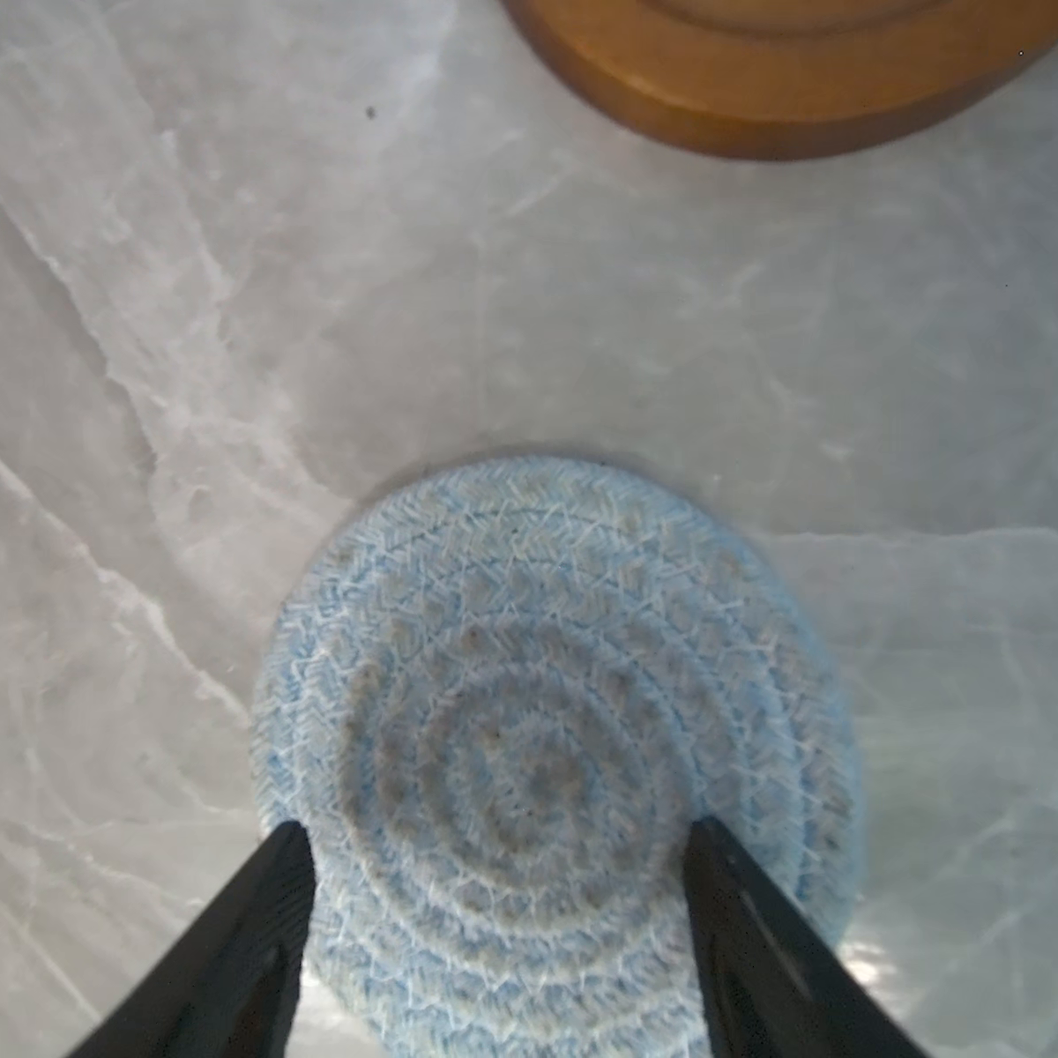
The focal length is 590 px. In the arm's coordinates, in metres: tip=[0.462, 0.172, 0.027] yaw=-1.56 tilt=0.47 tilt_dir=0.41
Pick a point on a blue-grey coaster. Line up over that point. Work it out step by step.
Blue-grey coaster: pixel (549, 715)
Where the gripper would land: (498, 824)
Error right in the picture ≈ 0.009 m
Error up in the picture ≈ 0.019 m
Picture right, in the arm's axes = (cos(yaw), sin(yaw)) = (cos(-1.56), sin(-1.56)) = (0.011, -1.000)
Picture up, in the arm's axes = (-sin(yaw), cos(yaw)) = (1.000, 0.011)
Move = error right · picture right + error up · picture up = 0.009 · (0.011, -1.000) + 0.019 · (1.000, 0.011) = (0.019, -0.009) m
Target = tip + move = (0.462, 0.172) + (0.019, -0.009) = (0.481, 0.163) m
Length of the move = √(0.019² + (-0.009)²) = 0.021 m
Lined up already (within 0.02 m)? 0.021 ≥ 0.02, so no
